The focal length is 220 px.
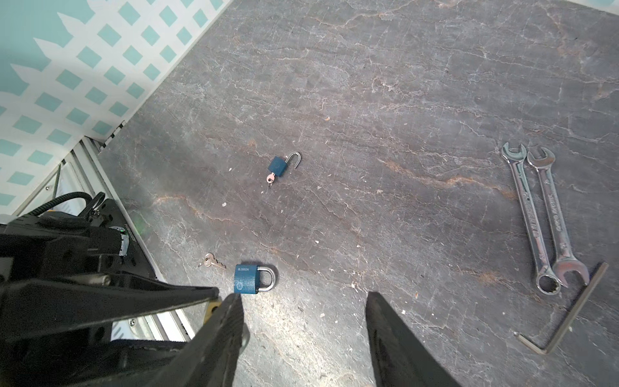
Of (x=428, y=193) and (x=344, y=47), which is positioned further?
(x=344, y=47)

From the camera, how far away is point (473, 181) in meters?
0.28

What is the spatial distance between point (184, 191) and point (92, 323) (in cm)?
33.5

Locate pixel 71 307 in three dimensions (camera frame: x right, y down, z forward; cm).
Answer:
(-10.2, 5.0, 9.5)

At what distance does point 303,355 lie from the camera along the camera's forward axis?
280mm

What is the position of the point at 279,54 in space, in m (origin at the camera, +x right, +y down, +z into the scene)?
(-0.049, -0.242, 0.430)

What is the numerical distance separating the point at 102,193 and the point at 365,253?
1.647ft

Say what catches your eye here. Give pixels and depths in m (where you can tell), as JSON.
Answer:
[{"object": "loose key", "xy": [211, 261], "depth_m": 0.349}, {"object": "Allen key", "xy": [569, 318]}, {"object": "shut blue padlock", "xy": [249, 278], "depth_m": 0.310}]

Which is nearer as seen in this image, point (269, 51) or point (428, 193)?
point (428, 193)

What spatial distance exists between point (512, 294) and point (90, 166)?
776 mm

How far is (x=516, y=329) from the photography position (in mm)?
234

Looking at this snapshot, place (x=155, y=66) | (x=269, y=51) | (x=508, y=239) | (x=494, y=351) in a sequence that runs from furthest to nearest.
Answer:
1. (x=155, y=66)
2. (x=269, y=51)
3. (x=508, y=239)
4. (x=494, y=351)

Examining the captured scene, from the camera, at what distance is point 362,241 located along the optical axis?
298 mm

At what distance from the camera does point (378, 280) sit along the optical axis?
281 mm

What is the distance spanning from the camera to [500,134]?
0.29 m

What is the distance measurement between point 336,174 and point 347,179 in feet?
0.06

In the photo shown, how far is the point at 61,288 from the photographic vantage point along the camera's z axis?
0.10m

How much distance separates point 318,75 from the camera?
0.39 metres
